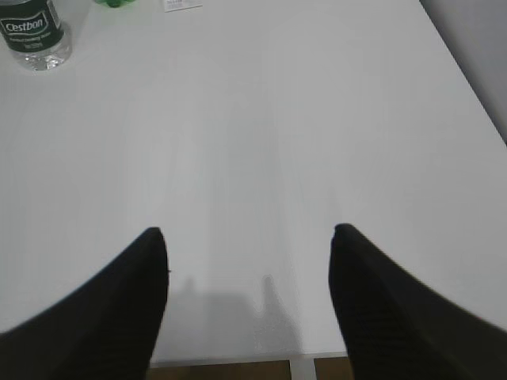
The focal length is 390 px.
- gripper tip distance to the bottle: 35.2 centimetres
